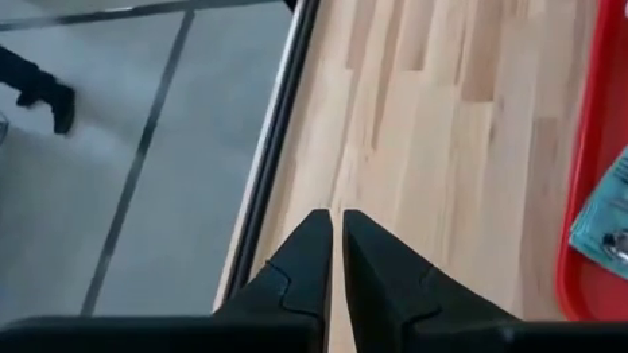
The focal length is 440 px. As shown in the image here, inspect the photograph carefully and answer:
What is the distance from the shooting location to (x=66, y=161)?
7.370 feet

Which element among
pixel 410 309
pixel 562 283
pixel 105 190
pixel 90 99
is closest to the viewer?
pixel 410 309

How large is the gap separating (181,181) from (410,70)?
4.812 ft

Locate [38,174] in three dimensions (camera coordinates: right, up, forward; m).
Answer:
(-1.494, 0.011, 2.309)

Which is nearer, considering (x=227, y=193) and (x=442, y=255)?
(x=442, y=255)

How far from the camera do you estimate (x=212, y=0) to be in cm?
214.8

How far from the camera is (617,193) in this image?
428 millimetres

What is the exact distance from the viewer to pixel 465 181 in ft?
1.663

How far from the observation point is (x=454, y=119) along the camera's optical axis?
1.757ft

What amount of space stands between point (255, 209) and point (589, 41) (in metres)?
0.456

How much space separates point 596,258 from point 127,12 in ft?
8.618

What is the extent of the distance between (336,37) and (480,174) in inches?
11.86

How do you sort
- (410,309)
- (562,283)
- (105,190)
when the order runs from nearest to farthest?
(410,309) → (562,283) → (105,190)

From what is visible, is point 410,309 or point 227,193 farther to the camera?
point 227,193

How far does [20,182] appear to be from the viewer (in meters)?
2.358

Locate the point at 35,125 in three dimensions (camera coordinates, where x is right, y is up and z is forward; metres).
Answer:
(-1.624, 0.295, 2.472)

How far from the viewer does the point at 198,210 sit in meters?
1.767

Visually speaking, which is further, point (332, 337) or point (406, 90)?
point (406, 90)

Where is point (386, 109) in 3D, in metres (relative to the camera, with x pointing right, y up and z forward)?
(0.095, 0.089, 0.580)

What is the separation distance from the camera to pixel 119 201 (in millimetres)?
1986

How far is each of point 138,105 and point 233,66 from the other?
1.872 feet

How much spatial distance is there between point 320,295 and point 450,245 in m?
0.456

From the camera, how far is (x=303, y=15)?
2.222 ft
